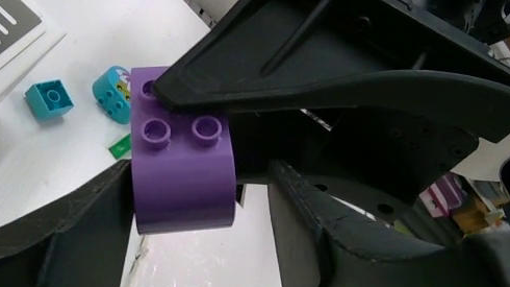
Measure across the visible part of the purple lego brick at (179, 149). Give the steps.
Actual span: about 3.1 cm
Edge pixels: (133, 151), (231, 148)
Span in pixels = sqrt((231 - 133)^2 + (151 - 148)^2) = 98 px
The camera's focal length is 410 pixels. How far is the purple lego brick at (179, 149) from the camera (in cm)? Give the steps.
Distance = focal length * actual span / span in pixels = 410 * 3.1 / 98 = 13.0 cm
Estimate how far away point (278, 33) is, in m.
0.15
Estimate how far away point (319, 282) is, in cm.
7.4
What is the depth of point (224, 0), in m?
0.80
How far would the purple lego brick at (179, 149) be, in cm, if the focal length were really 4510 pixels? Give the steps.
Distance = focal length * actual span / span in pixels = 4510 * 3.1 / 98 = 142.7 cm
